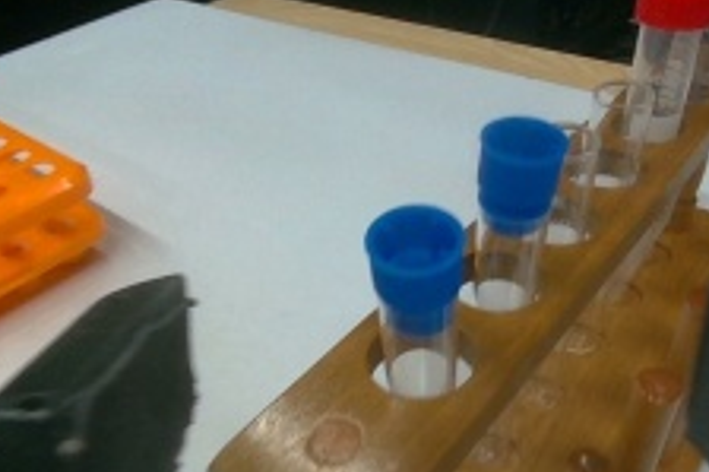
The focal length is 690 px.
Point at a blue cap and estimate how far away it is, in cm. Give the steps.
Position in the image: (523, 144)
Endpoints: (516, 234), (527, 117)
Apparent span = √((527 - 516)² + (234 - 117)²) = 118 px
Physical span ≈ 2.2 cm
Distance from the camera = focal length × physical span / apparent span = 690 × 2.2 / 118 = 12.9 cm
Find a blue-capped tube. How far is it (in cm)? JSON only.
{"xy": [413, 239], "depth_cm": 9.8}
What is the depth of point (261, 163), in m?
0.388
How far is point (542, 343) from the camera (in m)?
0.144
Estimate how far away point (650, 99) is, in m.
0.190
